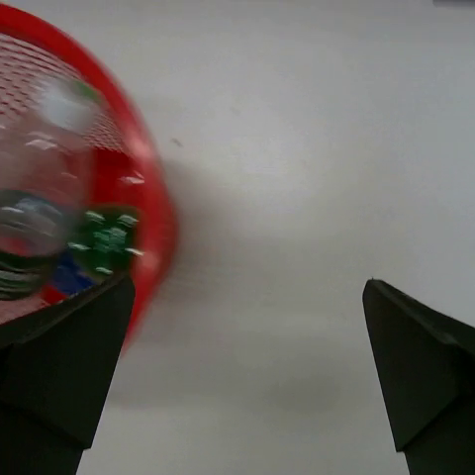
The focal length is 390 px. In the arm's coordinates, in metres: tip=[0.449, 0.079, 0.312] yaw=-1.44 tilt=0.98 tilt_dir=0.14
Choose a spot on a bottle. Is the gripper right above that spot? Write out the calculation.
Bottle: at (38, 157)
Where the gripper would land: (261, 280)
Offset right in the picture ≈ -0.172 m
Offset up in the picture ≈ 0.095 m
Picture right, in the arm's axes = (cos(yaw), sin(yaw)) = (cos(-1.44), sin(-1.44)) = (0.130, -0.991)
Picture up, in the arm's axes = (-sin(yaw), cos(yaw)) = (0.991, 0.130)
Move = offset right × picture right + offset up × picture up = -0.172 × (0.130, -0.991) + 0.095 × (0.991, 0.130) = (0.072, 0.183) m
Target = tip + move = (0.449, 0.079) + (0.072, 0.183) = (0.521, 0.262) m
Distance to move = √(0.072² + 0.183²) = 0.197 m
Lined up (within 0.02 m)? 0.197 ≥ 0.02, so no
